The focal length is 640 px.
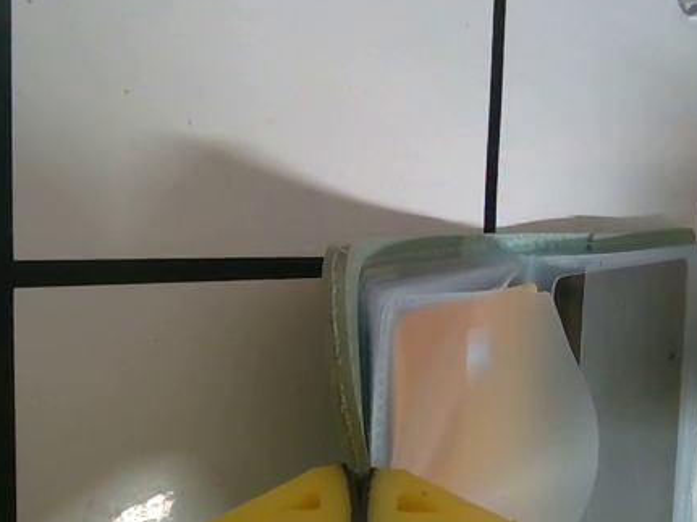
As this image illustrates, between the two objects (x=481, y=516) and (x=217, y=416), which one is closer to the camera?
(x=481, y=516)

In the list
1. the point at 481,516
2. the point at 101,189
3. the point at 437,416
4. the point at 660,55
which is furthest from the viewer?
the point at 660,55

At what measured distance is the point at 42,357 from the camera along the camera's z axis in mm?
94

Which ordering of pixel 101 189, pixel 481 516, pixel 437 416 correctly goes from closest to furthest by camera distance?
pixel 481 516 < pixel 101 189 < pixel 437 416

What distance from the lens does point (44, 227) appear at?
93mm

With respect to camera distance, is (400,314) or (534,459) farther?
(534,459)

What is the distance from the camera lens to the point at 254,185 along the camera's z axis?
11.2cm

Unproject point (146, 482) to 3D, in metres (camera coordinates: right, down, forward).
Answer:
(-0.033, 0.037, 0.105)

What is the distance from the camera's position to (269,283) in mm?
115

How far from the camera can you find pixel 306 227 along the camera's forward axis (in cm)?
11.9

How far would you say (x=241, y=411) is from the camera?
0.11 metres

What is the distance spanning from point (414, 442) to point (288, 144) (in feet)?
0.19

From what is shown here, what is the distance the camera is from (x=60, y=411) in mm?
96

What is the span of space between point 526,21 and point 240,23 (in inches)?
2.90

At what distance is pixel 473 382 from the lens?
12.2cm

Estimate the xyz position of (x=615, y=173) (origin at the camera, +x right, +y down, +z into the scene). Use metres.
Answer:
(0.073, -0.024, 0.174)

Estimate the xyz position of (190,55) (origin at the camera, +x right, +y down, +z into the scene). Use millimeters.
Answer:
(-26, -33, 104)

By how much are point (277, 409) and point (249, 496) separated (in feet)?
0.05

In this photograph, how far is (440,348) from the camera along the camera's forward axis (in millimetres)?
117

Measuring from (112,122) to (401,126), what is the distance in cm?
5.7

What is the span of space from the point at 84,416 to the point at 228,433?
0.082ft
